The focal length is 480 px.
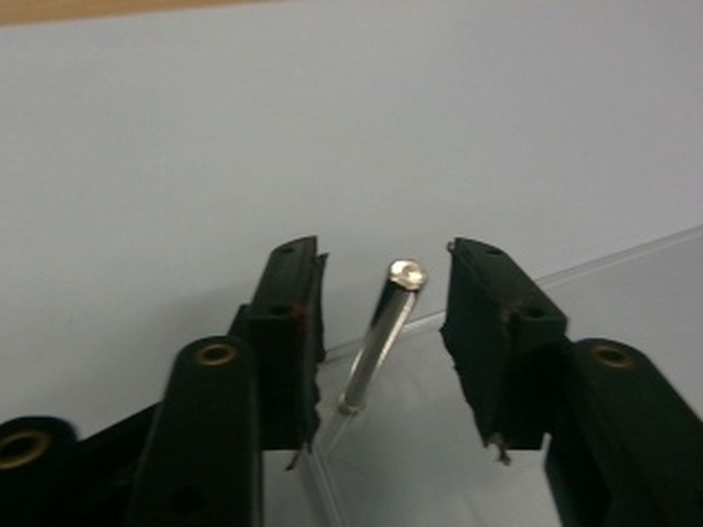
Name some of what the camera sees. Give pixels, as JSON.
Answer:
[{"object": "pin", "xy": [374, 339]}]

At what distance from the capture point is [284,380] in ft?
0.252

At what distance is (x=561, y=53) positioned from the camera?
240 mm

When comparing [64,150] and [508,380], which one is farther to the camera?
[64,150]

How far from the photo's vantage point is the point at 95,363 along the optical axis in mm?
129

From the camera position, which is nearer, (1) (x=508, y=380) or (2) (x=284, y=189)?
(1) (x=508, y=380)

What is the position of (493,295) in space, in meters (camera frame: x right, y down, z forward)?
(0.024, 0.005, 0.082)

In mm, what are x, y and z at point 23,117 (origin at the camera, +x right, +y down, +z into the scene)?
(-120, -54, 171)

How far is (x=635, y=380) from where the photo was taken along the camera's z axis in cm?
6.6

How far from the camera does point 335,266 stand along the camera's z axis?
156mm

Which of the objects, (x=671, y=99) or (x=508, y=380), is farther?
(x=671, y=99)

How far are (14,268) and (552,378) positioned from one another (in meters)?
0.148

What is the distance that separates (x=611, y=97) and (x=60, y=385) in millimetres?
250

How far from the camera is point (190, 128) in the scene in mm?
179

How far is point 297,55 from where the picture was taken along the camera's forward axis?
0.210 metres

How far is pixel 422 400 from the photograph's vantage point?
13.6 centimetres

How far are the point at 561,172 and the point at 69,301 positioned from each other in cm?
18.3

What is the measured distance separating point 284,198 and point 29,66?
11.9 centimetres
